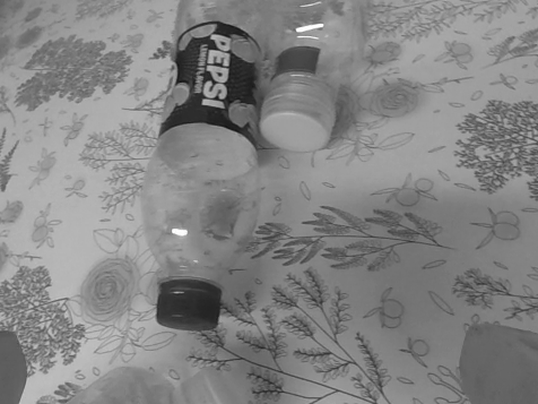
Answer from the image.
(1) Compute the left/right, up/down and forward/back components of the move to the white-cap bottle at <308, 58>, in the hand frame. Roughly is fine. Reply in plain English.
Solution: The hand-frame displacement from the fingertips to the white-cap bottle at <308, 58> is 4 cm to the right, 3 cm up and 18 cm forward.
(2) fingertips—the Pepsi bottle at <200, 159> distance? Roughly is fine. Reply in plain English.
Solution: The distance separating the Pepsi bottle at <200, 159> from the fingertips is 13 cm.
